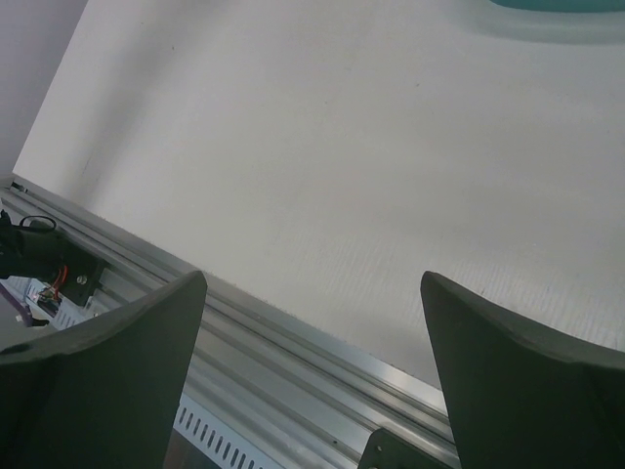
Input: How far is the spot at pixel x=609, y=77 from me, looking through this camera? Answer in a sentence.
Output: Seen from the camera, the spot at pixel x=609, y=77 lies at a depth of 12.6 in.
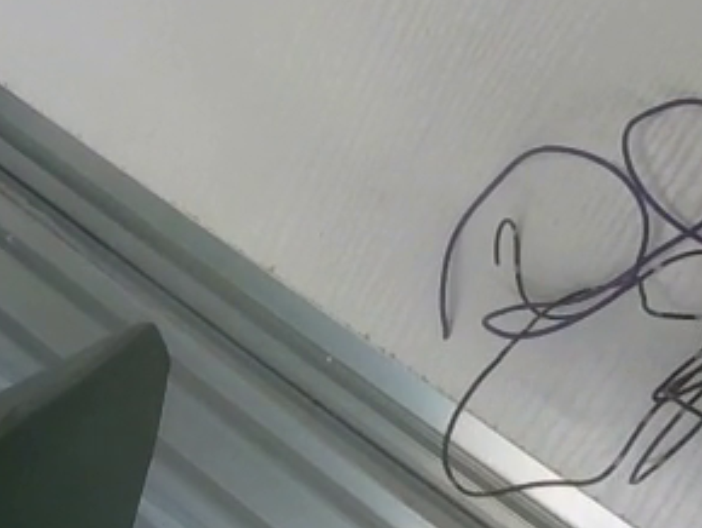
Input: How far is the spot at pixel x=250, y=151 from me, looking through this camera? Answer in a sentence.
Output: Seen from the camera, the spot at pixel x=250, y=151 lies at a depth of 14.1 in.
